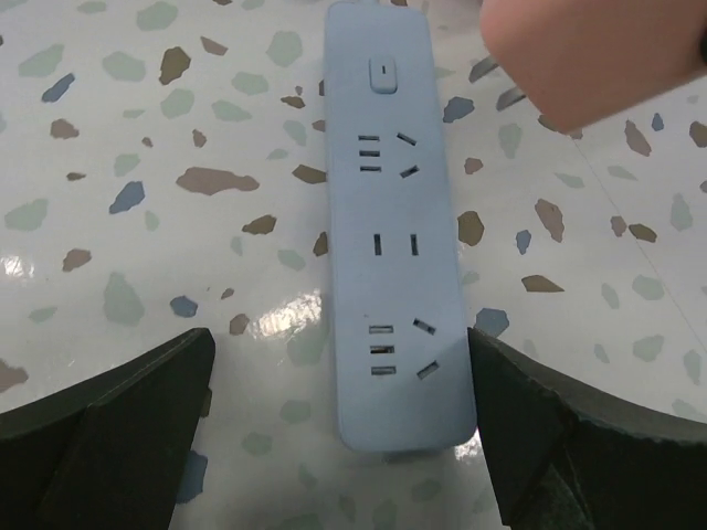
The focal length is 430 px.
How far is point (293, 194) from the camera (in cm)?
17.5
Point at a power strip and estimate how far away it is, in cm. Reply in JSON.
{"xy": [401, 347], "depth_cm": 13.4}
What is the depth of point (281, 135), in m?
0.183
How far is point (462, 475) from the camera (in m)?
0.151
